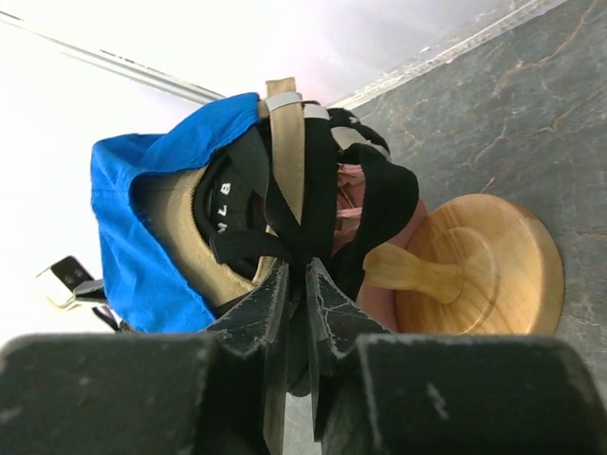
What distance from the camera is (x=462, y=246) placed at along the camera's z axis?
0.968 ft

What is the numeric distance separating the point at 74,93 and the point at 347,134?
0.842 metres

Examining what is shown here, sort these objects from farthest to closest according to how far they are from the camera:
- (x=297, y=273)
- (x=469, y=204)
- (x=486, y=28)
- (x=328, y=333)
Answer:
(x=486, y=28) > (x=469, y=204) > (x=297, y=273) > (x=328, y=333)

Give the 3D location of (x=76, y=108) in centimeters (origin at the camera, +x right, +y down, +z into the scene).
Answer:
(-50.1, -26.5, 80.9)

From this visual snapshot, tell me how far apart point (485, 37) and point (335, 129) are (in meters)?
0.278

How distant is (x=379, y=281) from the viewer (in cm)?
26.9

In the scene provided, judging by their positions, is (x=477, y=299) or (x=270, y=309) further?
(x=477, y=299)

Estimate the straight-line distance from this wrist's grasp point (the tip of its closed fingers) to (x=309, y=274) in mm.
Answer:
8

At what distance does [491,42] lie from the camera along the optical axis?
14.31 inches

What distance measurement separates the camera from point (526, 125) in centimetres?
30.1

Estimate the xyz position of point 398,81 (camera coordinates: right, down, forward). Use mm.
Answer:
(131, -203, 507)

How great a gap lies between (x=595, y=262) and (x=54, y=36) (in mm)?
985

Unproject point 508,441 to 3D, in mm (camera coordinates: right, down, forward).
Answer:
(16, 17, 29)

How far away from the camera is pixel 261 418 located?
65 millimetres

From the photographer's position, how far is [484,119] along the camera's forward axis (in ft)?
1.140

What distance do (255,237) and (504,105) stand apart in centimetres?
28.8

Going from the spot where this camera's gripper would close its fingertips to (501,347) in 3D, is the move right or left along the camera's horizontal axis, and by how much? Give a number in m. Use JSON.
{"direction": "right", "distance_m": 0.020}

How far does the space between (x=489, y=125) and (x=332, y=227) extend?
10.15 inches

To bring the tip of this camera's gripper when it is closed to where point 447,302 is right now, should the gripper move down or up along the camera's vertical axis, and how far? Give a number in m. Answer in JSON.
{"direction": "down", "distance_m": 0.043}

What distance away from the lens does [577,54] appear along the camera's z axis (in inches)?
10.85

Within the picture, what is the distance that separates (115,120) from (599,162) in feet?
2.912

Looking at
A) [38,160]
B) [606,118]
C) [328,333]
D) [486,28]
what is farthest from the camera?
[38,160]

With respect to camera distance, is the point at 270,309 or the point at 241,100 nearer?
the point at 270,309

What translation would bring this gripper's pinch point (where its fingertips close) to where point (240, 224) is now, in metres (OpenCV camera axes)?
(-0.027, -0.019, 0.023)

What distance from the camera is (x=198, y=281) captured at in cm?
17.7

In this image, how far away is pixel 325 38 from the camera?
466 mm
